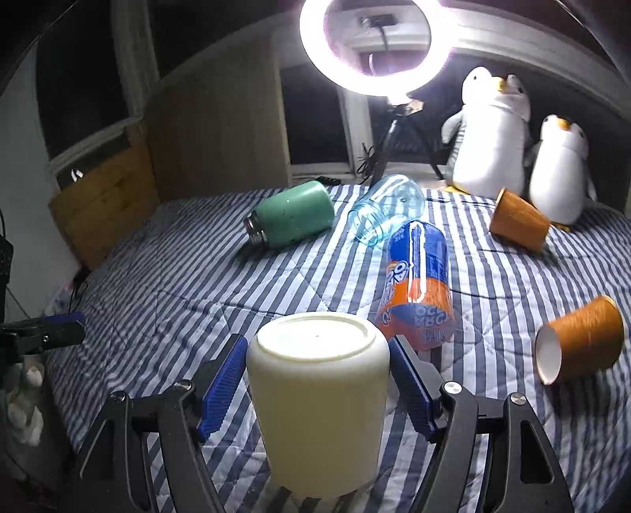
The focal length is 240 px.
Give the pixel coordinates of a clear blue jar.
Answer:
(389,213)

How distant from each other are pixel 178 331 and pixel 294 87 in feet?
1.926

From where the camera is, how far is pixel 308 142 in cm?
57.7

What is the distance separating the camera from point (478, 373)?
0.159m

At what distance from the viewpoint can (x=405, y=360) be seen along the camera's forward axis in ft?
0.302

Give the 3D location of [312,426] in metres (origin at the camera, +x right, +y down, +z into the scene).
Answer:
(-0.002, 0.064, 0.088)

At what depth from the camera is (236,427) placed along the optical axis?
6.53 inches

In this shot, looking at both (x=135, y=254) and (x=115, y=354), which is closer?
(x=115, y=354)

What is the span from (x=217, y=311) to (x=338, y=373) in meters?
0.226

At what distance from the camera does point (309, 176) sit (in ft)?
1.972

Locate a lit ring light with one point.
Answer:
(375, 43)

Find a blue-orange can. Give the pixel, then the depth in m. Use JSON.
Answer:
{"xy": [418, 284], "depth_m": 0.171}

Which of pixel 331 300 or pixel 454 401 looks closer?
pixel 454 401

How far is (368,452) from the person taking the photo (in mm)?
100

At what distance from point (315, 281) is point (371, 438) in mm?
201

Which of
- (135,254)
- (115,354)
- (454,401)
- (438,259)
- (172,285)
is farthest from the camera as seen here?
(135,254)

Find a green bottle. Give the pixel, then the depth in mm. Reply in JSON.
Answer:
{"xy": [294, 219], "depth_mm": 323}

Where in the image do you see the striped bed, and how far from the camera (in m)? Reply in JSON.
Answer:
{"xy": [178, 284], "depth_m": 0.333}

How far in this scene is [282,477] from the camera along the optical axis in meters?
0.101

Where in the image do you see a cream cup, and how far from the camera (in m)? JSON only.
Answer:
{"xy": [320, 403], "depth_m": 0.086}

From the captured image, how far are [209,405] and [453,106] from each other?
0.589 metres

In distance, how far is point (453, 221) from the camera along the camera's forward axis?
324mm

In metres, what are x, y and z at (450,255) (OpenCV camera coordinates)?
(0.166, -0.023, 0.271)
